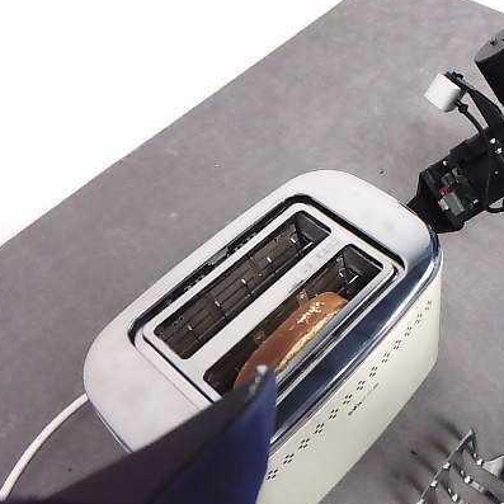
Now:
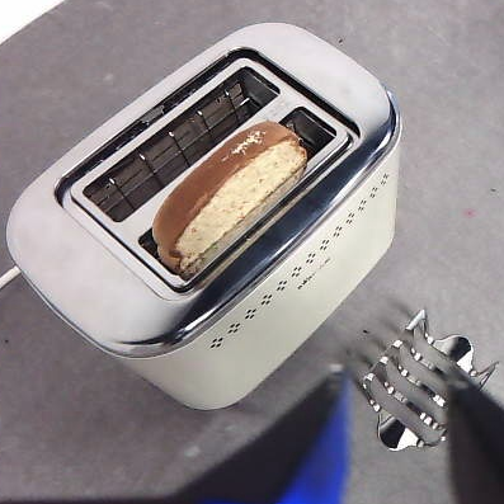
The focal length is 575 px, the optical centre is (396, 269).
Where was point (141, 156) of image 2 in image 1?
[207, 294]
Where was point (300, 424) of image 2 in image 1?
on the gripper
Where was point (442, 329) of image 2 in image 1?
[490, 449]
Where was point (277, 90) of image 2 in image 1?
[328, 230]
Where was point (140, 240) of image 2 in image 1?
[205, 376]
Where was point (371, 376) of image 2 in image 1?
[421, 502]
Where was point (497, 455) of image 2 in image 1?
on the gripper
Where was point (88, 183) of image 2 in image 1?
[159, 323]
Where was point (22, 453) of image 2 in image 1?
out of view
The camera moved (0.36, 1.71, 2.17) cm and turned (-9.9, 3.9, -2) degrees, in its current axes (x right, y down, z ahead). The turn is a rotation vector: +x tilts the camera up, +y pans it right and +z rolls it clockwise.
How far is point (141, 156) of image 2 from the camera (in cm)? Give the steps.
In image 1: (207, 294)
Lens distortion: small
Without the rotation = (207, 294) rotated by (9.9, -3.9, 2) degrees = (162, 186)
Parallax in y = 186 - 156 = 30 px
Pixels from centre = 186 - 269 = -83 px
Depth = (focal length * move down - pixels from centre * move ahead) / parallax = (575 * 1.71 - (-83) * 2.17) / 30 = (983.25 - (-180.11)) / 30 = 1163.36 / 30 = 38.8 cm
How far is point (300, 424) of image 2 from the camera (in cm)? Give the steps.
In image 1: it moves with the camera, so can't triangulate
Depth by eye ≈ 10.1 cm
